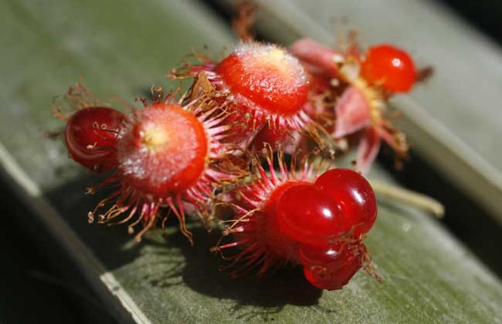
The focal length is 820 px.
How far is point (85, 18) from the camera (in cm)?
7.6
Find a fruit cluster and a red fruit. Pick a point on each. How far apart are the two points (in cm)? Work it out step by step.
Fruit cluster: at (232, 138), depth ≈ 5.4 cm
Red fruit: at (170, 163), depth ≈ 5.0 cm
Difference across the image ≈ 0.4 cm
Depth difference = 5.4 − 5.0 = 0.4 cm
Distance = √(difference across the image² + depth difference²) = √(0.4² + 0.4²) = 0.6 cm
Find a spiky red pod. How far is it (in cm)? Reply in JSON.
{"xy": [302, 223], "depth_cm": 4.9}
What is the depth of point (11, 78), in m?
0.07
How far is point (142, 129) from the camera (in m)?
0.05
